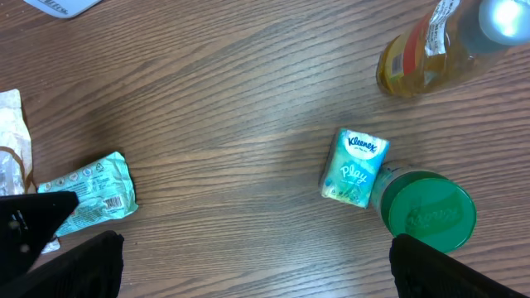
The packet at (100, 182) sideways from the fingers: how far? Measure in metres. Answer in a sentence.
The sideways correction needed to align the end effector with the packet at (100, 182) is 0.203 m left.

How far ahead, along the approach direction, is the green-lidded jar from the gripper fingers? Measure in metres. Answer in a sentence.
Projected onto the approach axis, the distance from the fingertips to the green-lidded jar comes to 0.105 m.

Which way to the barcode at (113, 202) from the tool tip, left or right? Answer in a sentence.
Horizontally, the barcode at (113, 202) is offset from the gripper to the left.

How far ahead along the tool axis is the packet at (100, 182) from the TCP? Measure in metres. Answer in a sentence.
Looking down the gripper's axis, the fingertips are behind the packet at (100, 182) by 0.211 m.

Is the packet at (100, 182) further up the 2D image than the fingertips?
Yes.

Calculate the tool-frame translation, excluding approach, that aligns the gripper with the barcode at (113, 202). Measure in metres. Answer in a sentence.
The alignment correction needed for the barcode at (113, 202) in gripper coordinates is 0.188 m left and 0.129 m down.

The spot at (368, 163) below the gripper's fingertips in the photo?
No.

